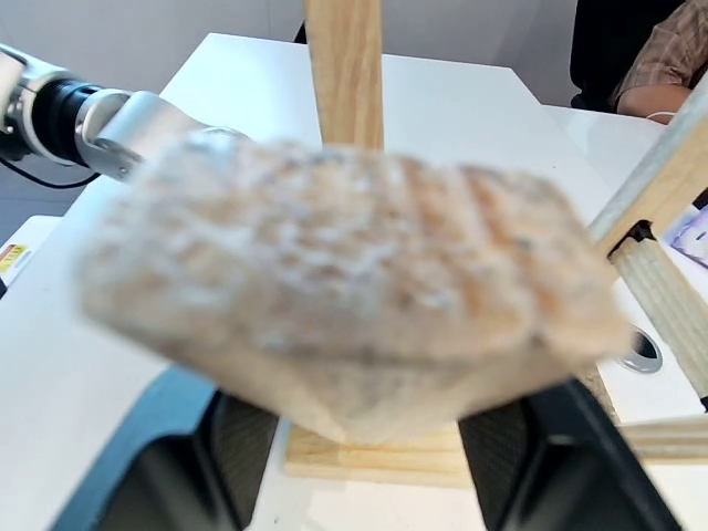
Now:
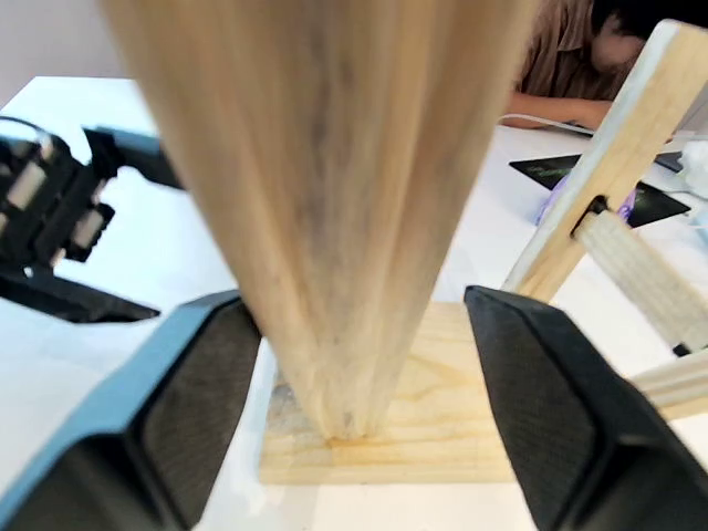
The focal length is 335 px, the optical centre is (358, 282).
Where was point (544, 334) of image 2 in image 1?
on the gripper
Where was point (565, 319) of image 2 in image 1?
on the gripper
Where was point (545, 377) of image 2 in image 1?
on the gripper
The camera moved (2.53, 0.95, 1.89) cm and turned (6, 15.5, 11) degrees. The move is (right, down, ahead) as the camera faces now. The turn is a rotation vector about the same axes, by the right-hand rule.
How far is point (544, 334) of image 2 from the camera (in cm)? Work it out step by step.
In image 1: it moves with the camera, so can't triangulate
Depth ~ 6.5 cm
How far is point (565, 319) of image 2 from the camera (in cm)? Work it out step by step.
In image 1: it moves with the camera, so can't triangulate
Depth ~ 6.8 cm
